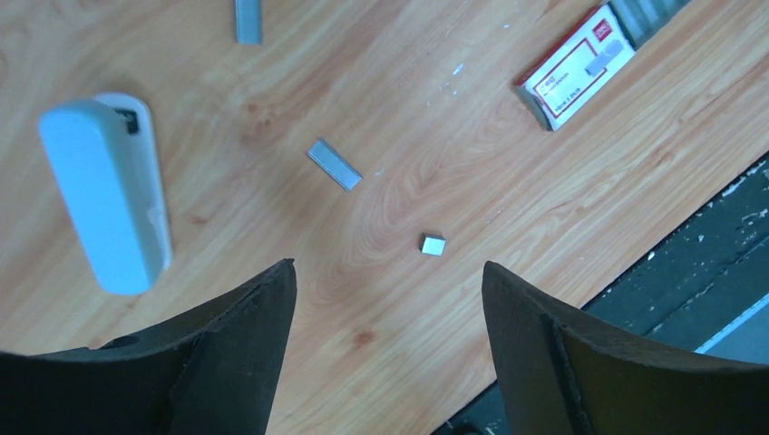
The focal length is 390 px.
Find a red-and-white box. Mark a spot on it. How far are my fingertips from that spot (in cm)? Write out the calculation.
Where the fingertips would meet: at (387, 267), depth ≈ 14.9 cm
Red-and-white box: at (594, 50), depth ≈ 23.8 cm
Ahead = object depth − fingertip depth = 23.8 − 14.9 = 8.9 cm
Right of the fingertips ≈ 12.6 cm
Down from the fingertips ≈ -12.2 cm
Distance = √(ahead² + right² + down²) = √(8.9² + 12.6² + (-12.2)²) = 19.7 cm
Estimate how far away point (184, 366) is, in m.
0.067
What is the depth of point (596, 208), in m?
0.290
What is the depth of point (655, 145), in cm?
28.0
